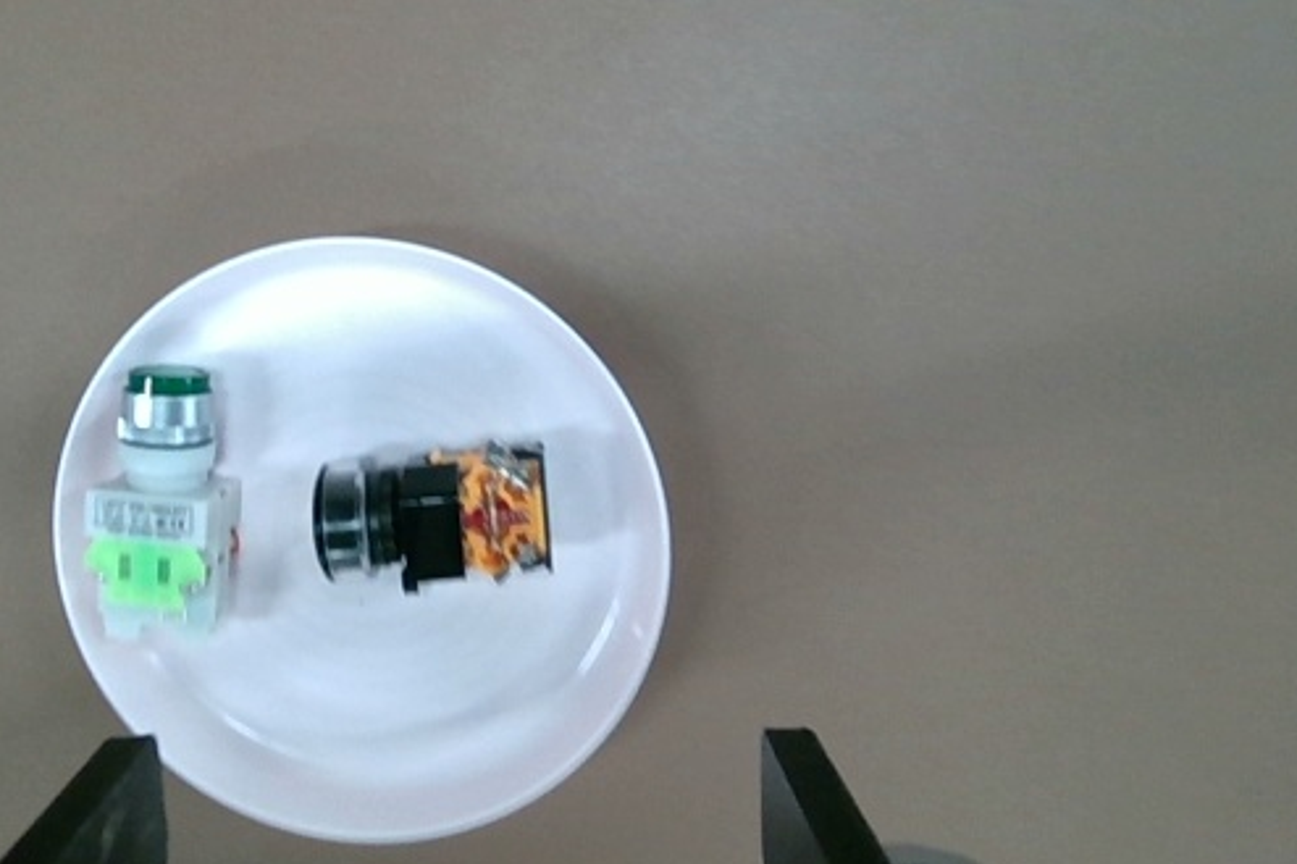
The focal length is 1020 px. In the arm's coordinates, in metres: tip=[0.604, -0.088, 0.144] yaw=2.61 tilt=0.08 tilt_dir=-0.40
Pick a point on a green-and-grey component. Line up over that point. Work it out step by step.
Green-and-grey component: pixel (158, 510)
Going straight down, the gripper lands at: (522, 535)
Gap right in the image ≈ -0.105 m
Gap up in the image ≈ 0.008 m
Image right, in the arm's axes = (cos(yaw), sin(yaw)) = (cos(2.61), sin(2.61)) = (-0.862, 0.507)
Image up, in the arm's axes = (-sin(yaw), cos(yaw)) = (-0.507, -0.862)
Move = gap right * image right + gap up * image up = -0.105 * (-0.862, 0.507) + 0.008 * (-0.507, -0.862) = (0.086, -0.060) m
New position = tip + move = (0.604, -0.088) + (0.086, -0.060) = (0.690, -0.148) m
Distance to move = sqrt(0.086^2 + (-0.060)^2) = 0.105 m
Lined up before moving (within 0.02 m)? 0.105 >= 0.02, so no
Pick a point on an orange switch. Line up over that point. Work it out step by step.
Orange switch: pixel (431, 521)
Going straight down, the gripper lands at: (522, 535)
Gap right in the image ≈ -0.026 m
Gap up in the image ≈ 0.005 m
Image right, in the arm's axes = (cos(yaw), sin(yaw)) = (cos(2.61), sin(2.61)) = (-0.862, 0.507)
Image up, in the arm's axes = (-sin(yaw), cos(yaw)) = (-0.507, -0.862)
Move = gap right * image right + gap up * image up = -0.026 * (-0.862, 0.507) + 0.005 * (-0.507, -0.862) = (0.020, -0.017) m
New position = tip + move = (0.604, -0.088) + (0.020, -0.017) = (0.624, -0.105) m
Distance to move = sqrt(0.020^2 + (-0.017)^2) = 0.026 m
Lined up before moving (within 0.02 m)? 0.026 >= 0.02, so no
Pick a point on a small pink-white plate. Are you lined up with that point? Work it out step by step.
Small pink-white plate: pixel (392, 734)
Going straight down, the gripper lands at: (522, 535)
Gap right in the image ≈ -0.046 m
Gap up in the image ≈ -0.074 m
Image right, in the arm's axes = (cos(yaw), sin(yaw)) = (cos(2.61), sin(2.61)) = (-0.862, 0.507)
Image up, in the arm's axes = (-sin(yaw), cos(yaw)) = (-0.507, -0.862)
Move = gap right * image right + gap up * image up = -0.046 * (-0.862, 0.507) + (-0.074) * (-0.507, -0.862) = (0.077, 0.040) m
New position = tip + move = (0.604, -0.088) + (0.077, 0.040) = (0.681, -0.048) m
Distance to move = sqrt(0.077^2 + 0.040^2) = 0.087 m
Lined up (within 0.02 m)? 0.087 >= 0.02, so no
